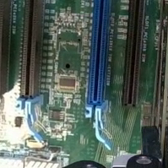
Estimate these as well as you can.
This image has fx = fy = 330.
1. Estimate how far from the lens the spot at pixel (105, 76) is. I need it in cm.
roughly 20.1 centimetres
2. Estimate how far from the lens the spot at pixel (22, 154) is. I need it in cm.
roughly 22.3 centimetres
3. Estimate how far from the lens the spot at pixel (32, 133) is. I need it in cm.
roughly 20.0 centimetres
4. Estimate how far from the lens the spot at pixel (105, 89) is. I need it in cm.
roughly 20.5 centimetres
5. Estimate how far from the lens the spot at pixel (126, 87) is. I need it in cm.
roughly 19.6 centimetres
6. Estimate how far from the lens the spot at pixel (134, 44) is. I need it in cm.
roughly 19.2 centimetres
